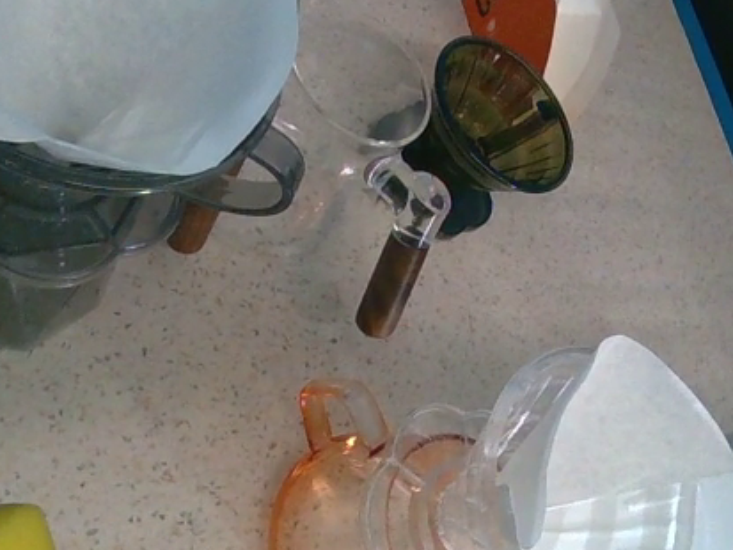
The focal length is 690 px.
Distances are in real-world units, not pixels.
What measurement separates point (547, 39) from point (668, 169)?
24.6 cm

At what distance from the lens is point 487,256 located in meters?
0.48

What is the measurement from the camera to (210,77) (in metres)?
0.19

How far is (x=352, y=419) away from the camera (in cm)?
37.1

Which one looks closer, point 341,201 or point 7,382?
point 7,382

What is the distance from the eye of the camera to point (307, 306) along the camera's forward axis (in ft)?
1.26

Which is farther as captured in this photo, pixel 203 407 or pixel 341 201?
pixel 341 201

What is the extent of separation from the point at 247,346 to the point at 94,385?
7.7 centimetres

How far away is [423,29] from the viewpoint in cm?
53.3

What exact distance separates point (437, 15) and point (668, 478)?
429 millimetres

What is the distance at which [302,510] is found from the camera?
338mm

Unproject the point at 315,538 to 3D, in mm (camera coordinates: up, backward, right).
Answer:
(-130, -336, -25)

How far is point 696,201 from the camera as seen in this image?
66.5 cm

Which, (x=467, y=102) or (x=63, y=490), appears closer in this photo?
(x=63, y=490)

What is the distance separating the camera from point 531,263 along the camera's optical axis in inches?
19.66

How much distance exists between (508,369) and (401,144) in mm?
194

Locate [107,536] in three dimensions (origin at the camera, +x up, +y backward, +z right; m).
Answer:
(-0.110, -0.289, -0.109)

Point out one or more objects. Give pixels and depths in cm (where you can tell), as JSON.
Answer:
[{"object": "filter", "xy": [639, 518], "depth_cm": 21.4}, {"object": "clear dripper", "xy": [526, 447]}]
